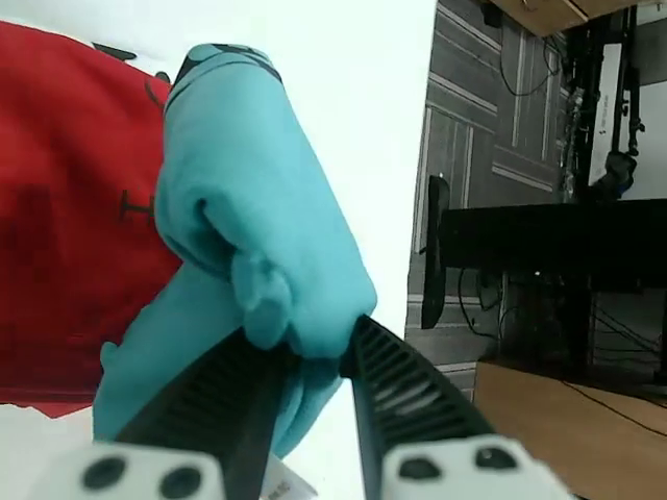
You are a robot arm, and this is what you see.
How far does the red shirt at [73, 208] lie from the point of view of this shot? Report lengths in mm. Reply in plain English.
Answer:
Maybe 206 millimetres.
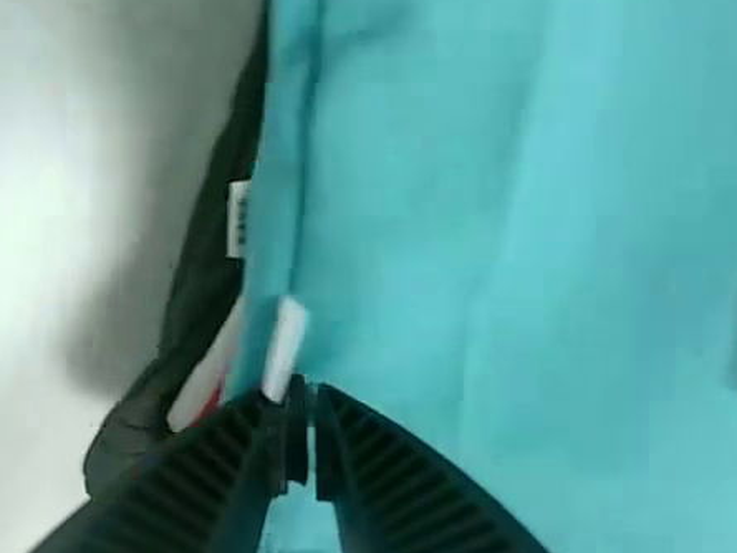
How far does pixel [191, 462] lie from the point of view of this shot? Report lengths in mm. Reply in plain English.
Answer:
Maybe 108 millimetres.
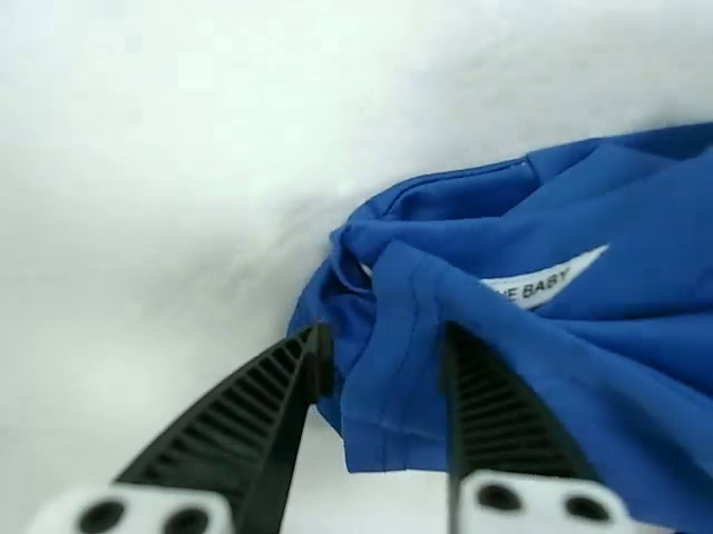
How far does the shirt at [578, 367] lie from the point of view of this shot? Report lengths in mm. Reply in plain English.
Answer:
Maybe 121 millimetres.
